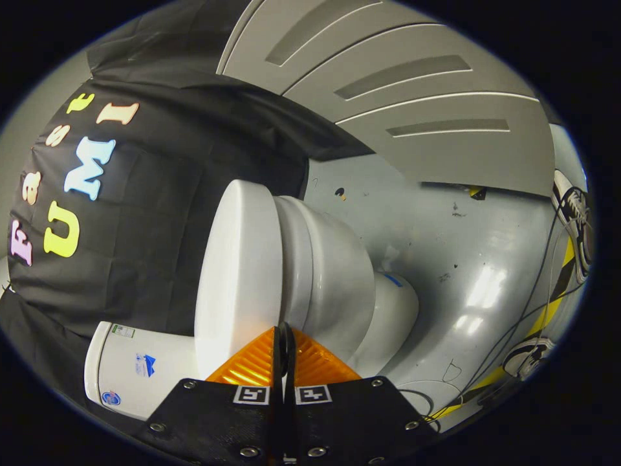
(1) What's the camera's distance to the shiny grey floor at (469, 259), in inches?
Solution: 14 inches
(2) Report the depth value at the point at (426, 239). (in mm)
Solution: 468 millimetres
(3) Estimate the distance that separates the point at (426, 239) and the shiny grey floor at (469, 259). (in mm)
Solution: 131 millimetres
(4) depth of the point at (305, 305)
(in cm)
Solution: 15 centimetres
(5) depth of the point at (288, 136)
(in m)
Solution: 0.97 metres
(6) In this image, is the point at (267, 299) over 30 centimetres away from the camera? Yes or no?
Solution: no
